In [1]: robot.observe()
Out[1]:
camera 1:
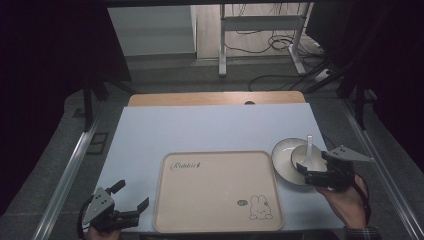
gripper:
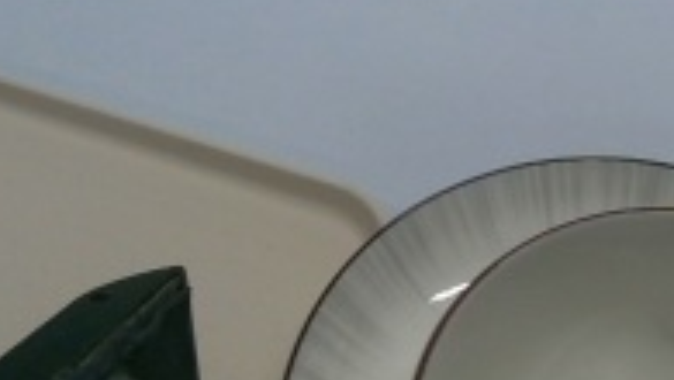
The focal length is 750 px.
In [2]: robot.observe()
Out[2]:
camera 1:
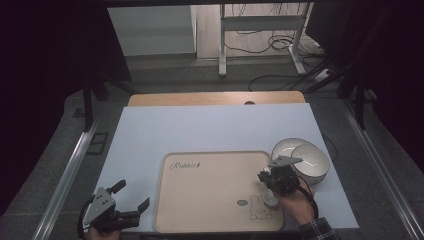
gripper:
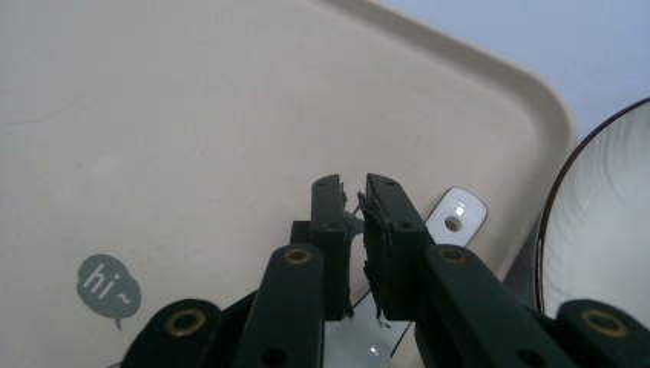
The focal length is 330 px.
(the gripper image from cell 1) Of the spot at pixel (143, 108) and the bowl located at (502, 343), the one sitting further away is the spot at pixel (143, 108).
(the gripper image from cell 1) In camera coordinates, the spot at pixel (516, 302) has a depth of 0.166 m.
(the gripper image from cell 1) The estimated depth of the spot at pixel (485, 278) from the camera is 0.163 m.
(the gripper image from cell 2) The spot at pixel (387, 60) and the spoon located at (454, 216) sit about 0.088 m from each other.
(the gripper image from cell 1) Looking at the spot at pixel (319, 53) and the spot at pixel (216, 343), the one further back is the spot at pixel (319, 53).
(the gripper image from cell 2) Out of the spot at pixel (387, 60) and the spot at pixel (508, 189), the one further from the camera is the spot at pixel (387, 60).
